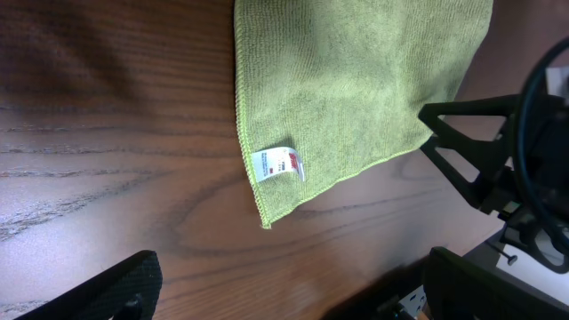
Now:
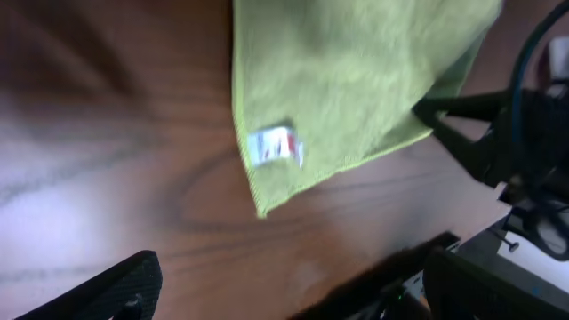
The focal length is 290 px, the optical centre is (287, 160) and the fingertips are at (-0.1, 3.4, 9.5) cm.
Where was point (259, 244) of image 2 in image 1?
[256, 266]
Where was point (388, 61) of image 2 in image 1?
[381, 79]
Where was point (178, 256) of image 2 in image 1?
[176, 282]
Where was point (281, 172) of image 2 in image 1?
[285, 186]
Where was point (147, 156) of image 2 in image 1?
[150, 186]
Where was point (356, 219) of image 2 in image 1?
[352, 238]
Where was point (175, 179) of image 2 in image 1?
[176, 206]
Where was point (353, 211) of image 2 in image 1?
[348, 231]
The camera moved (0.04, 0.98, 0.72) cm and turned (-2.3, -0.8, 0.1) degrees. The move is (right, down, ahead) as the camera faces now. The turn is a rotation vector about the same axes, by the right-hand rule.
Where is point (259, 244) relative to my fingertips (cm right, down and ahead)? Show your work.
Same point in image 1: (256, 266)
Lens distortion: small
Corrected for the turn = (256, 266) rotated by (2.3, 0.8, -0.1) degrees = (261, 253)
Parallax in y = 253 - 244 = 9 px, too small to triangulate
Depth ≈ 22.1 cm
Right of the camera = (x - centre x) · depth / focal length = (259 - 287) · 22.1 / 290 = -2.1 cm
Down from the camera = (y - centre y) · depth / focal length = (244 - 160) · 22.1 / 290 = 6.4 cm
Offset = (right, down, depth) - fingertips = (-2.1, 6.4, 22.1) - (-0.1, 3.4, 9.5) = (-2.0, 3.0, 12.6) cm
If I closed now, would that point be between the fingertips? no
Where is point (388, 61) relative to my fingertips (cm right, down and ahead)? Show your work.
Same point in image 1: (381, 79)
Lens distortion: small
Corrected for the turn = (381, 79) rotated by (2.3, 0.8, -0.1) degrees = (387, 66)
Parallax in y = 66 - 61 = 5 px, too small to triangulate
Depth ≈ 22.8 cm
Right of the camera = (x - centre x) · depth / focal length = (388 - 287) · 22.8 / 290 = 7.9 cm
Down from the camera = (y - centre y) · depth / focal length = (61 - 160) · 22.8 / 290 = -7.8 cm
Offset = (right, down, depth) - fingertips = (7.9, -7.8, 22.8) - (-0.1, 3.4, 9.5) = (8.0, -11.2, 13.3) cm
If I closed now, would that point be between the fingertips? no
